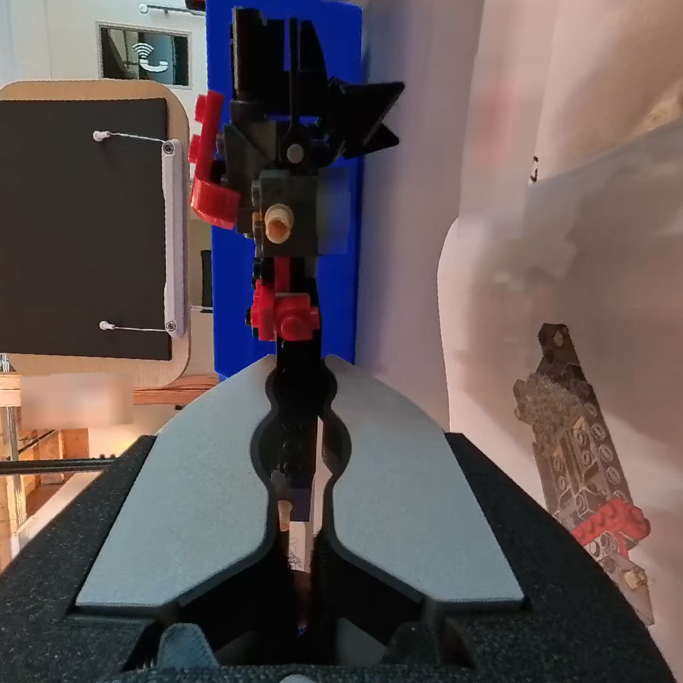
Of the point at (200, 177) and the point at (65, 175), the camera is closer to the point at (200, 177).
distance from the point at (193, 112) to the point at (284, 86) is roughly 4738 mm
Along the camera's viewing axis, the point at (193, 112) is 4189 mm out.
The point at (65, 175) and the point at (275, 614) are 580 mm apart.
